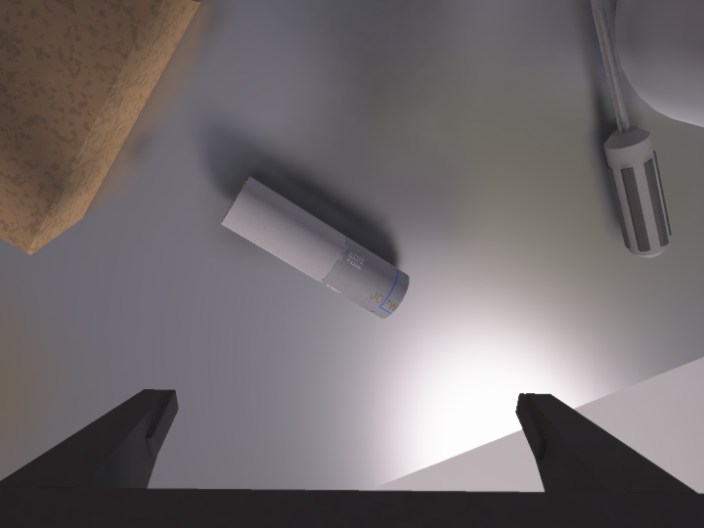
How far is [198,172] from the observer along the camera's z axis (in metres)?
0.170

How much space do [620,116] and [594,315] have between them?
0.078m

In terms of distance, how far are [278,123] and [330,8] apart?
3.8cm

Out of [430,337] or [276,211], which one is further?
[430,337]

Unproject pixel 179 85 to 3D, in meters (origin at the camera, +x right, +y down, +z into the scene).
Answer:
(-0.054, -0.056, 0.158)

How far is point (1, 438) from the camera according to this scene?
0.717 feet

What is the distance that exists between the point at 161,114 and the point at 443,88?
0.091m

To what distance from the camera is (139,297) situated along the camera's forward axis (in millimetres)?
190

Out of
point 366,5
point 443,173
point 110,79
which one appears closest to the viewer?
point 110,79

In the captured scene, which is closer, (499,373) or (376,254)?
(376,254)

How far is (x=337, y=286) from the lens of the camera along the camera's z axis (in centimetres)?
16.9

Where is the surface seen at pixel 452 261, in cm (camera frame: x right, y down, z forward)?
(3.7, -0.1, 18.5)

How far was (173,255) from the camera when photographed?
182mm

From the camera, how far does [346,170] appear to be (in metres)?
0.170

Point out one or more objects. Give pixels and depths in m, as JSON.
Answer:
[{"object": "screwdriver", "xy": [632, 164], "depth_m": 0.157}, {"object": "battery", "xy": [316, 248], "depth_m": 0.163}]

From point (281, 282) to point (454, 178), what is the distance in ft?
0.240

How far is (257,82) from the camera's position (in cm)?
15.8

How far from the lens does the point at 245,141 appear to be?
0.542 ft
